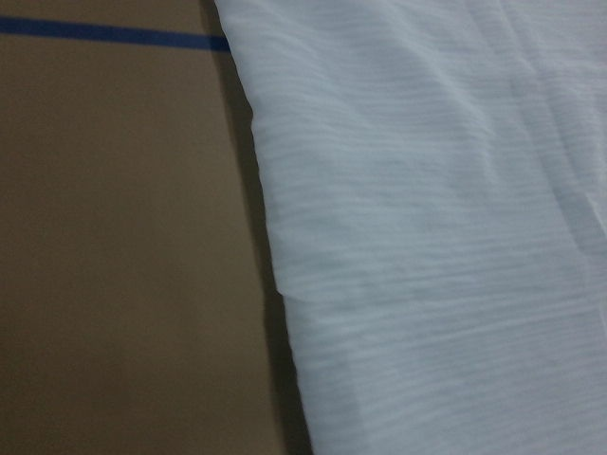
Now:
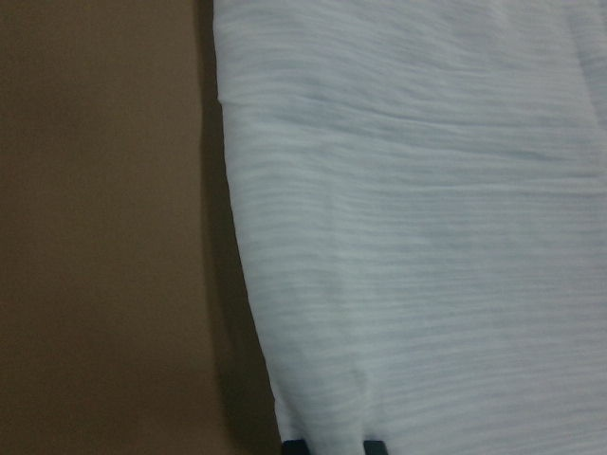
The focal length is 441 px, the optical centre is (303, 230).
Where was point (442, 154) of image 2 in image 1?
[462, 302]
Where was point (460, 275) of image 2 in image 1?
[491, 406]
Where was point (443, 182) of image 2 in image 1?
[466, 326]
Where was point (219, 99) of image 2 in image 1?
[284, 293]
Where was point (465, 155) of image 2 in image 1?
[480, 300]
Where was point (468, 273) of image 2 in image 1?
[497, 403]
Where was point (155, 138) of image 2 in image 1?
[236, 334]
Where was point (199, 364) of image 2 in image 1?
out of view
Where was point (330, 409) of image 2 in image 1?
out of view
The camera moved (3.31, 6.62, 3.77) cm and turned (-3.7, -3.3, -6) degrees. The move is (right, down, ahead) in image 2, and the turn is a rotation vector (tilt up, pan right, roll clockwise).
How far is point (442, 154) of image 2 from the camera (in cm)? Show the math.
Same point in image 1: (462, 302)
Lens distortion: small
Without the rotation = (462, 302) rotated by (3.7, 3.3, 6) degrees = (482, 292)
Disparity in y = 292 − 154 = 138 px
Pixels from centre = 292 − 230 = 62 px
Depth = (focal length × move down − pixels from centre × move ahead) ÷ disparity = (441 × 6.62 − 62 × 3.77) ÷ 138 = (2919.42 − 233.74) ÷ 138 = 2685.68 ÷ 138 = 19.5 cm
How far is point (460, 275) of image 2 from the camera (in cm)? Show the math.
Same point in image 1: (491, 406)
Lens distortion: small
Without the rotation = (491, 406) rotated by (3.7, 3.3, 6) degrees = (498, 398)
Disparity in y = 398 − 275 = 123 px
Pixels from centre = 398 − 230 = 168 px
Depth = (focal length × move down − pixels from centre × move ahead) ÷ disparity = (441 × 6.62 − 168 × 3.77) ÷ 123 = (2919.42 − 633.36) ÷ 123 = 2286.06 ÷ 123 = 18.6 cm
